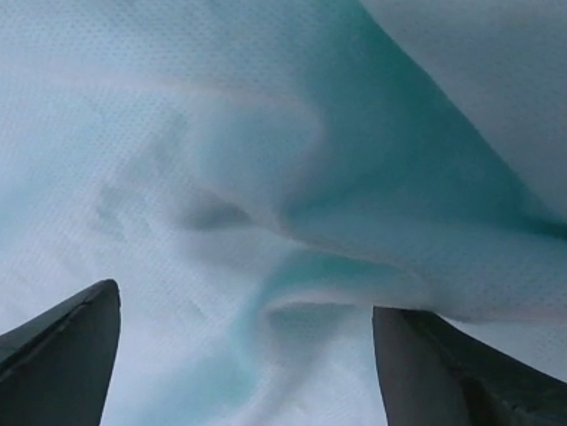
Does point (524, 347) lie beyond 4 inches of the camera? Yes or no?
Yes
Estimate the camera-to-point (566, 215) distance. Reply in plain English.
Approximately 4.6 inches.
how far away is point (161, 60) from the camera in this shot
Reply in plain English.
Looks like 5.1 inches.
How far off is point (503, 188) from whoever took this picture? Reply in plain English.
Its depth is about 4.8 inches.
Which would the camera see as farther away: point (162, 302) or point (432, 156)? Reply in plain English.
Point (162, 302) is the more distant one.
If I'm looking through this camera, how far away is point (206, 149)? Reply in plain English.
It's roughly 5.6 inches from the lens.
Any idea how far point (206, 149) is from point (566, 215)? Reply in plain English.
approx 3.2 inches
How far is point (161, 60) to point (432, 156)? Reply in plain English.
Just about 2.5 inches.
